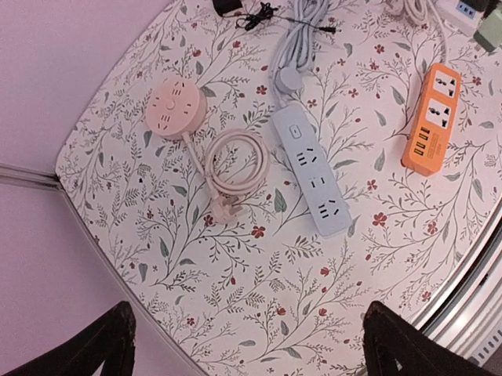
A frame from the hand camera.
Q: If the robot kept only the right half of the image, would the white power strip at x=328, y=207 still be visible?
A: yes
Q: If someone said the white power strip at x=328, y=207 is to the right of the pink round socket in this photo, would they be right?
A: yes
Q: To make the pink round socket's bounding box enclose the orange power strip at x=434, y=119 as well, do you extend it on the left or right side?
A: right
